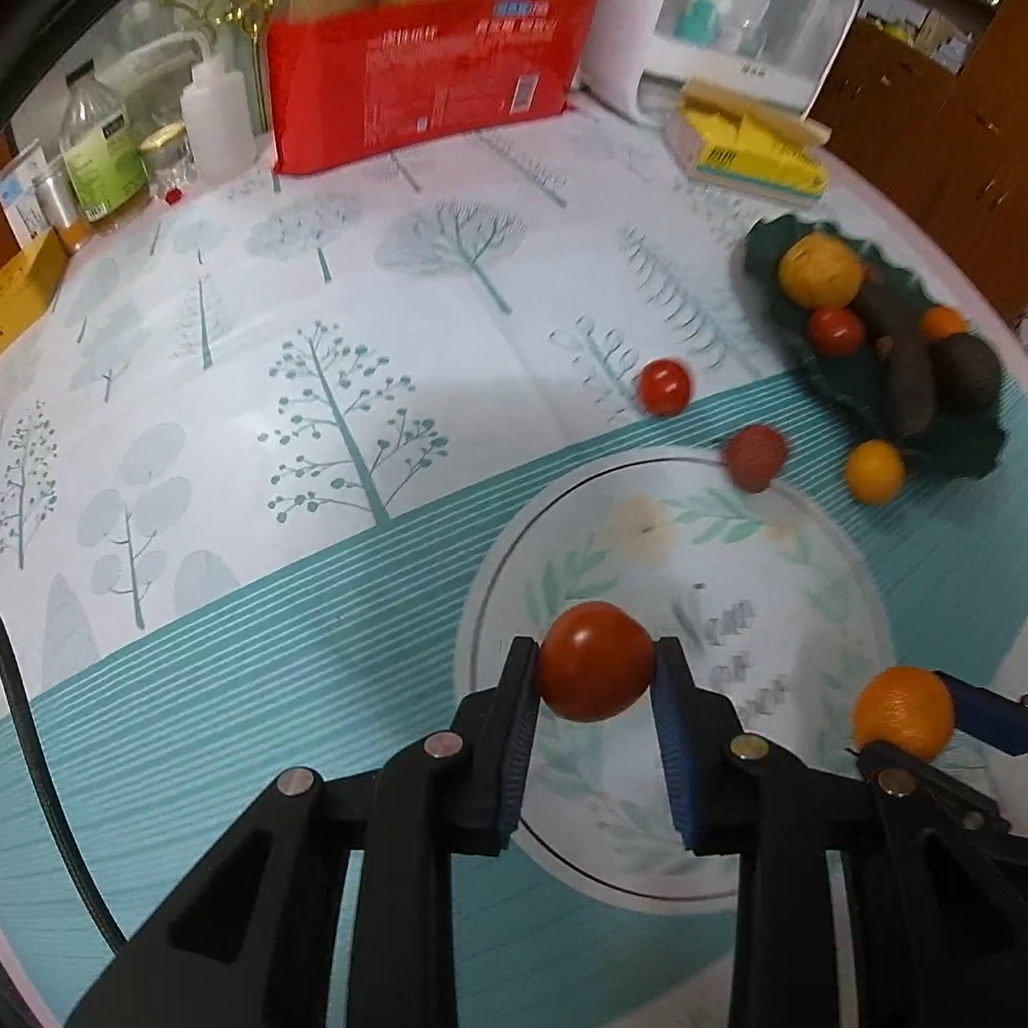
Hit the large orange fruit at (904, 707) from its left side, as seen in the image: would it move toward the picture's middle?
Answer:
no
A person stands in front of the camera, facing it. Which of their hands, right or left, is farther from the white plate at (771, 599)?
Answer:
right
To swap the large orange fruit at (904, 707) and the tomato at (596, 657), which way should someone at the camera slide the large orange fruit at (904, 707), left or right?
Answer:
left
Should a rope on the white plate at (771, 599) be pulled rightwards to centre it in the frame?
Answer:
no
